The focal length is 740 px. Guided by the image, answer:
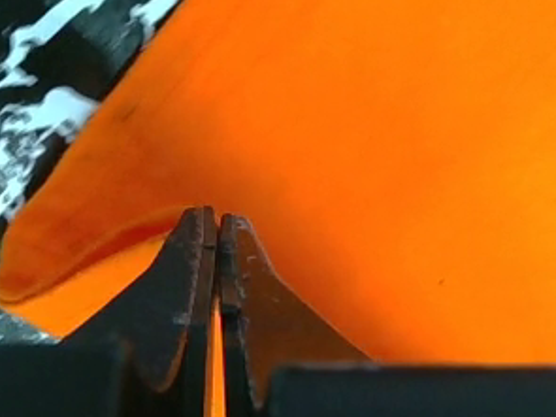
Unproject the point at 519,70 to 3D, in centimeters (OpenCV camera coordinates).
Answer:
(8.5, -4.9, 26.2)

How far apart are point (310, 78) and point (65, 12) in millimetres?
79

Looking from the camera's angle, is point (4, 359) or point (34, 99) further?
point (34, 99)

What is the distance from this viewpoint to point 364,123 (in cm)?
24.2

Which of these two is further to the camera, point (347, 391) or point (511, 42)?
point (511, 42)

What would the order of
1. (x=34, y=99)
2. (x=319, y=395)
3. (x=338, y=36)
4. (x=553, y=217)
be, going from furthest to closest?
(x=553, y=217), (x=338, y=36), (x=34, y=99), (x=319, y=395)

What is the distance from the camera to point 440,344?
11.81 inches

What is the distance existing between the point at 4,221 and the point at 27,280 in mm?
17

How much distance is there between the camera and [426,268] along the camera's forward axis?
28.2 centimetres

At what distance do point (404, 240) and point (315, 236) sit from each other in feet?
0.12

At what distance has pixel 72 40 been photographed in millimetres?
186

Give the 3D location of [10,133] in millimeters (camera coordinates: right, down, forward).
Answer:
(-71, -20, 189)

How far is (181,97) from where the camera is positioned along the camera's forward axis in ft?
0.68

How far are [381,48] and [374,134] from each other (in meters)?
0.03

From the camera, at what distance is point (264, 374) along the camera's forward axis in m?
0.07

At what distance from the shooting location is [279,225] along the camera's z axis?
0.24 m

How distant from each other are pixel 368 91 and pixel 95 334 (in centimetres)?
16.8

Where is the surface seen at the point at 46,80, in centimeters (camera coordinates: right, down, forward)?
(-6.1, -3.4, 18.7)

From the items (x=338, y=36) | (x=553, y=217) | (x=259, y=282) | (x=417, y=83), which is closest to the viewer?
(x=259, y=282)

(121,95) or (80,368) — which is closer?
(80,368)

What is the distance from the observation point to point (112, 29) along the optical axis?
0.19 meters

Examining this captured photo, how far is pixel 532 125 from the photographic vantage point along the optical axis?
27.6 cm

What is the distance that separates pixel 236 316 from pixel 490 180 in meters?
0.20
